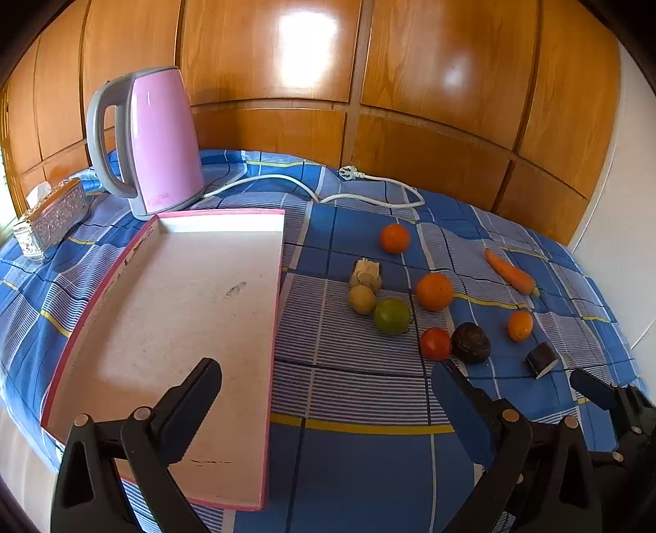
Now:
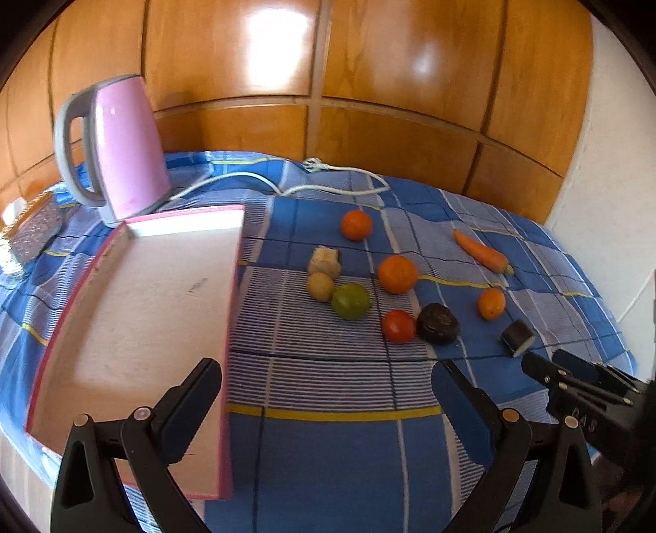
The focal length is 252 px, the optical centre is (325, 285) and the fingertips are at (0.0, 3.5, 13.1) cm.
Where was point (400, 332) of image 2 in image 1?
[436, 350]
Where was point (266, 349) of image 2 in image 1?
[308, 359]
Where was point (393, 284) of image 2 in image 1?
[431, 301]
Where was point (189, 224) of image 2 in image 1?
[226, 224]
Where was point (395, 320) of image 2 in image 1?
[432, 337]
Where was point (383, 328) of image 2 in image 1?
[420, 344]
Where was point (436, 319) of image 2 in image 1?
[470, 339]
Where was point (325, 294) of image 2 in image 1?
[366, 307]
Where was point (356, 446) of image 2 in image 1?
[391, 459]
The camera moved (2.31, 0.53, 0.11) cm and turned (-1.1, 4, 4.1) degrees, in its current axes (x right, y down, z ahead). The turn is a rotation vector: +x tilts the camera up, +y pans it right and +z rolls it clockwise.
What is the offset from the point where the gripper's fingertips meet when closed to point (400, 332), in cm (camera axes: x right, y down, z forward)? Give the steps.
Same point in image 1: (436, 350)
Lens distortion: too large to triangulate
Depth by eye ≈ 20.1 cm
Right of the camera ≈ 6.2 cm
Down from the camera ≈ 3.9 cm
Offset = (right, down, depth) - fingertips = (6.2, 3.9, 20.1) - (0.0, 3.5, 13.1) = (6.2, 0.4, 7.0) cm
Would closing now pinch that exact spot? no
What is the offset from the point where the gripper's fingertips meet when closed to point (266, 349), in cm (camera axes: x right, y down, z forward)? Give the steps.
Same point in image 1: (308, 359)
Lens distortion: small
With the camera's turn undone = (308, 359) rotated by (1.1, -4, -4.1) degrees = (296, 356)
Parallax in x = 296 - 266 = 30 px
Pixels from centre = 296 - 325 = -29 px
Depth = (focal length · move right - pixels from centre · move ahead) / parallax = (252 · 2.31 - (-29) · 0.11) / 30 = (582.12 - (-3.19)) / 30 = 585.31 / 30 = 19.5 cm
Right of the camera ≈ -4.7 cm
Down from the camera ≈ 5.1 cm
Offset = (right, down, depth) - fingertips = (-4.7, 5.1, 19.5) - (0.0, 3.5, 13.1) = (-4.7, 1.6, 6.4) cm
Would closing now pinch that exact spot? no
